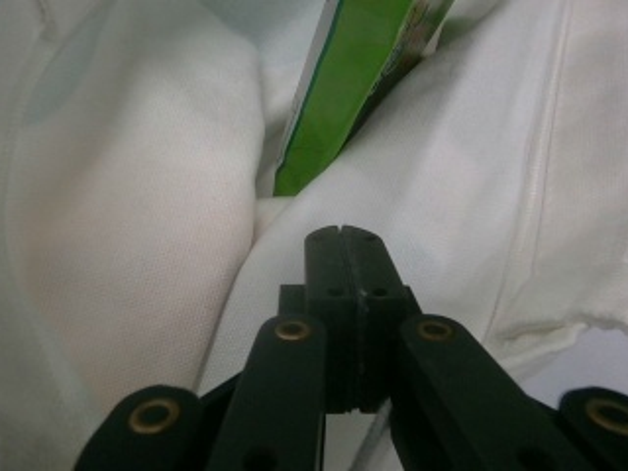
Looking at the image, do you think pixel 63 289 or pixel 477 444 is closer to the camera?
pixel 477 444

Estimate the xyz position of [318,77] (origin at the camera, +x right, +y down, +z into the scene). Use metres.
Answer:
(0.001, -0.035, 0.093)

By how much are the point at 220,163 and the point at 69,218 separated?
0.043 m

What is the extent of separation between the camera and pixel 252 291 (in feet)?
0.339

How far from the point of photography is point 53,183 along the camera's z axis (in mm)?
103

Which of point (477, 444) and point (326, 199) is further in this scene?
point (326, 199)

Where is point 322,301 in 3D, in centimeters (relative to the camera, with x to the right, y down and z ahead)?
(0.2, 1.2, 7.9)

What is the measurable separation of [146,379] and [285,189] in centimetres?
7.4

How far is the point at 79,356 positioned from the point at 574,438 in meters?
0.092

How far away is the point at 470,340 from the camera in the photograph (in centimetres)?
7.0

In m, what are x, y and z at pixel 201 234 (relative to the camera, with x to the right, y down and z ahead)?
(-0.029, 0.000, 0.107)

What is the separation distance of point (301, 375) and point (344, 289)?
24 mm

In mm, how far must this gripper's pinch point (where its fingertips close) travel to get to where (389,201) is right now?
22

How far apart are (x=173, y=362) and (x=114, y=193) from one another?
46mm

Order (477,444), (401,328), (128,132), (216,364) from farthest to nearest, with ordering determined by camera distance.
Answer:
(128,132) > (216,364) > (401,328) > (477,444)

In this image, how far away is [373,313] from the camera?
77 millimetres

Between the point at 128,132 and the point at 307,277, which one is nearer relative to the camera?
the point at 307,277

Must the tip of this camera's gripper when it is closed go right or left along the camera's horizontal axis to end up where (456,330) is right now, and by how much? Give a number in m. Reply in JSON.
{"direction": "right", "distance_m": 0.018}

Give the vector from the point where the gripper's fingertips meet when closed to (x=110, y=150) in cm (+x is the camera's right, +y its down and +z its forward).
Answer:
(-6.1, -3.1, 0.1)

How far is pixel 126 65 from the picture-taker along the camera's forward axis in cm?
12.8

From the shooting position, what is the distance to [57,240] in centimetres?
9.7

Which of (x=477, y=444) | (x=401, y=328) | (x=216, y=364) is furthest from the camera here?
(x=216, y=364)

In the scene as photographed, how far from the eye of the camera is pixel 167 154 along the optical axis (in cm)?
11.9

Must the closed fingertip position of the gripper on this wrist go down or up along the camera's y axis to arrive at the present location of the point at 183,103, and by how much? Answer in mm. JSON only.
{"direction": "up", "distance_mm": 49}

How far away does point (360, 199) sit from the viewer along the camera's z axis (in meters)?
0.114

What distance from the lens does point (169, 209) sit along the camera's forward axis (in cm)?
10.8
